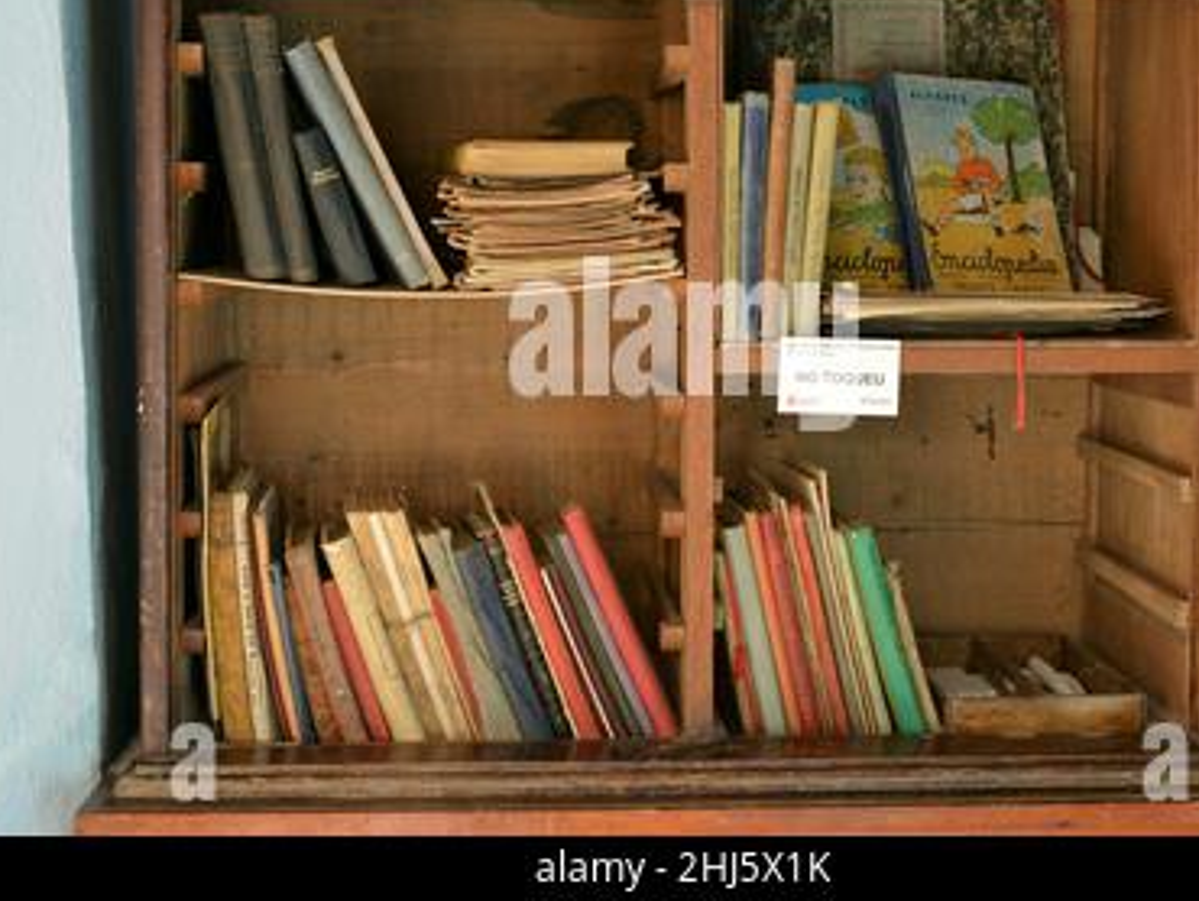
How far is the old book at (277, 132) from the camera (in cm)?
206.1
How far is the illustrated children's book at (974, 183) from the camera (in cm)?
231.1
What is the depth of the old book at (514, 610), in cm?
214.3
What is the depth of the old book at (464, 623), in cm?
213.1
